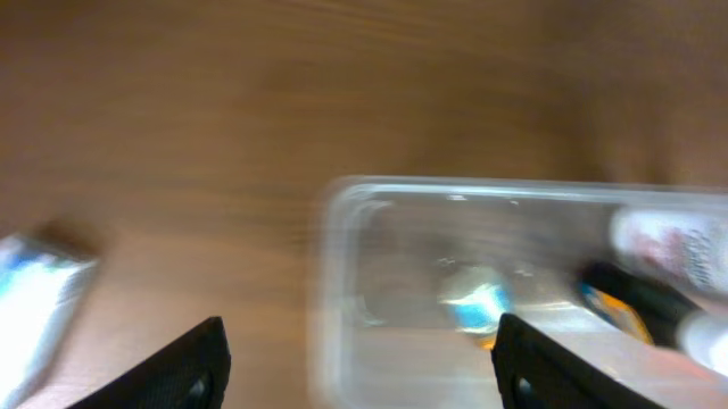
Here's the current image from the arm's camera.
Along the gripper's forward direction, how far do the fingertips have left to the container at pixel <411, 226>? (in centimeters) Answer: 18.8
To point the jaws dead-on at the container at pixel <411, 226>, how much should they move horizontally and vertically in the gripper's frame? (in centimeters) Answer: 3.7 right; 7.3 down
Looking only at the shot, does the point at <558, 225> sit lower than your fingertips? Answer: no
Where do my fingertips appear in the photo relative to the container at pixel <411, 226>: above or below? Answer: below
